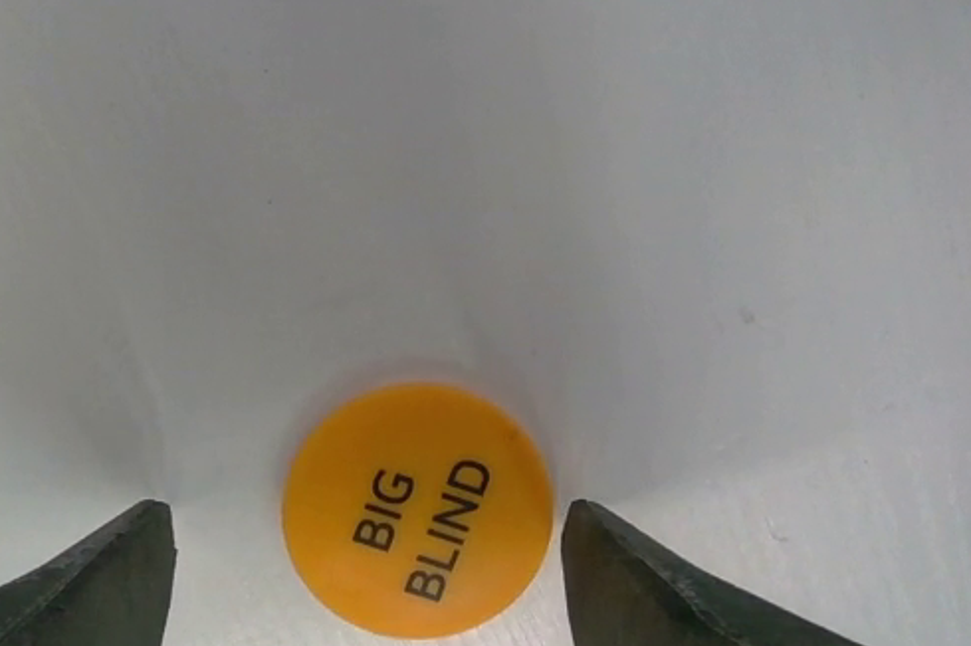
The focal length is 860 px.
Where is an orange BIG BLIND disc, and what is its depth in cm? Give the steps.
Position in the image: (421, 486)
Edges: (284, 511), (551, 511)
Span in pixels = 551 - 284 = 267 px
Actual span: about 4.7 cm
Depth = focal length * actual span / span in pixels = 860 * 4.7 / 267 = 15.1 cm
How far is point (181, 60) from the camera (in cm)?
13.3
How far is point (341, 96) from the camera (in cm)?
13.4
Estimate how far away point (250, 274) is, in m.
0.143
